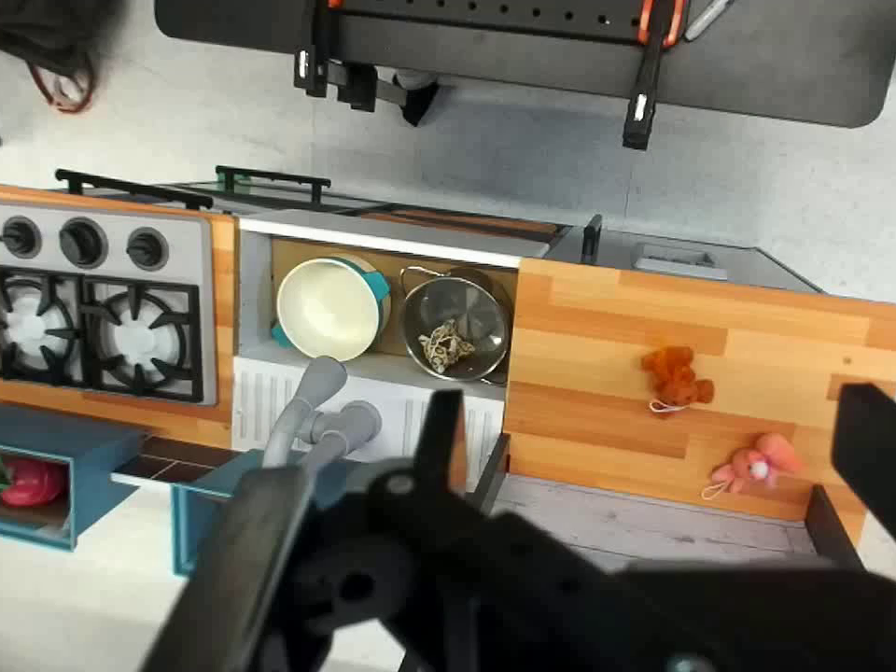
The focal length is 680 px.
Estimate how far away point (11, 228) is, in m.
0.841
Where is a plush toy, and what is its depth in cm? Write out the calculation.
Position in the image: (679, 388)
Endpoints: (670, 347), (684, 407)
Span in pixels = √((684 − 670)² + (407 − 347)²) = 62 px
Actual span ≈ 6.5 cm
Depth = focal length × actual span ÷ span in pixels = 680 × 6.5 ÷ 62 = 71.3 cm
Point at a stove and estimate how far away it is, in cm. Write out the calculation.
Position in the image: (94, 276)
Endpoints: (87, 389), (102, 211)
Span in pixels = √((102 − 87)² + (389 − 211)²) = 179 px
Actual span ≈ 22.7 cm
Depth = focal length × actual span ÷ span in pixels = 680 × 22.7 ÷ 179 = 86.2 cm
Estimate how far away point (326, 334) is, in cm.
86.5
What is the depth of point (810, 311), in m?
0.681
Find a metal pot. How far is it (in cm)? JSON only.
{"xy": [455, 297], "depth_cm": 84.5}
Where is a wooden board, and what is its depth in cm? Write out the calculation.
Position in the image: (787, 343)
Endpoints: (676, 501), (719, 282)
Span in pixels = √((719 − 676)² + (501 − 282)²) = 223 px
Actual span ≈ 24.4 cm
Depth = focal length × actual span ÷ span in pixels = 680 × 24.4 ÷ 223 = 74.4 cm
